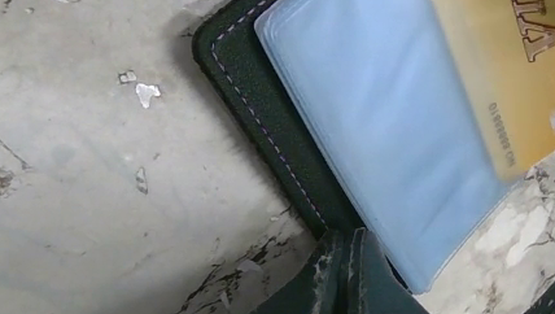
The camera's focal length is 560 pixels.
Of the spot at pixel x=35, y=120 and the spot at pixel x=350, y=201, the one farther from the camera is the spot at pixel x=350, y=201.
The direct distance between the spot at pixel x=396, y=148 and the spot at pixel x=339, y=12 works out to 3.8 cm.
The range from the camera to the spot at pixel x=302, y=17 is 12.3 cm.
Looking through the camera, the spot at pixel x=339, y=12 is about 12.7 cm away.
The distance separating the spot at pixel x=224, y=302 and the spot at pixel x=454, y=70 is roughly 8.3 cm.
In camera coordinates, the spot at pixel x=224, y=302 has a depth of 14.0 cm.
